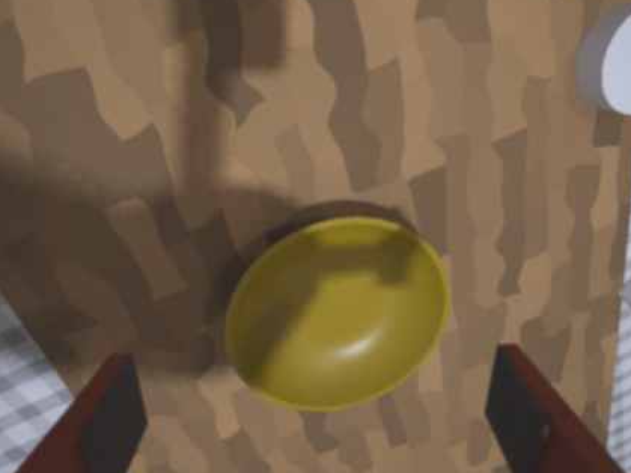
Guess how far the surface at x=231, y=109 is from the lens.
0.176 m

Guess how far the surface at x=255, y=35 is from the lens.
0.166 m

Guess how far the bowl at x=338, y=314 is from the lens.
0.227 m

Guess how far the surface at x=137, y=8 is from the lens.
0.155 m

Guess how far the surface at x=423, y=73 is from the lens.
0.185 m

